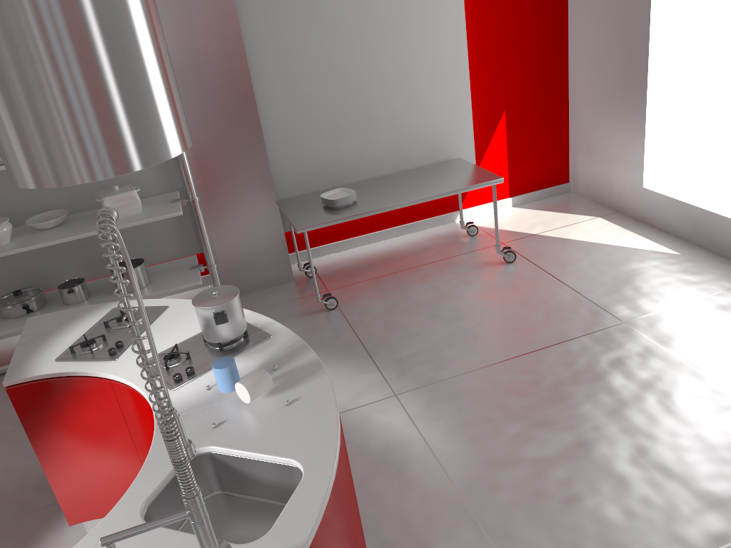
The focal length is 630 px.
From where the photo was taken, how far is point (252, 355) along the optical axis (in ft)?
7.99

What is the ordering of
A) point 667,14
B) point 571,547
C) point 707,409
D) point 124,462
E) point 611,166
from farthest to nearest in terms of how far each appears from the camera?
point 611,166, point 667,14, point 707,409, point 124,462, point 571,547

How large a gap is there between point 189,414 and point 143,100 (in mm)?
1059

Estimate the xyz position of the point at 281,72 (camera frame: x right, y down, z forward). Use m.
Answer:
(-0.60, -1.45, 4.55)

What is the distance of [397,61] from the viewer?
4783mm

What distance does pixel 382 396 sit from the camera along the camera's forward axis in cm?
355

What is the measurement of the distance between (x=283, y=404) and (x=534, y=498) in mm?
1291

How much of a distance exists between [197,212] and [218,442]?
2.68 m

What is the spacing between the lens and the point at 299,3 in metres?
4.42

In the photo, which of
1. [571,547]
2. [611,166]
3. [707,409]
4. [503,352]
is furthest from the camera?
[611,166]

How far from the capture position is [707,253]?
4.52 meters

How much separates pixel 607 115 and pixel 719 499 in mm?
3507

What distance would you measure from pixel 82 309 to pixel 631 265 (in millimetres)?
3585

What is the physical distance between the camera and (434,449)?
3.10 metres

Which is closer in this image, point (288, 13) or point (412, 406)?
point (412, 406)

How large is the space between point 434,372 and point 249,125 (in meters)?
2.23

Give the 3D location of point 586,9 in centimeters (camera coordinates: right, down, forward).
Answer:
(180, -215, 515)

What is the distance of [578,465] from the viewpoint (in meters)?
2.87

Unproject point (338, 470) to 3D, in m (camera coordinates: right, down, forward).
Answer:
(-0.08, 0.58, 1.86)

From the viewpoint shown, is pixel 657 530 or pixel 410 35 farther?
pixel 410 35

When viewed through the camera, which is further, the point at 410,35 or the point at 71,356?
the point at 410,35

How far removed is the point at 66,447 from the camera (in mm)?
2695

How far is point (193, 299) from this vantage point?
98.0 inches
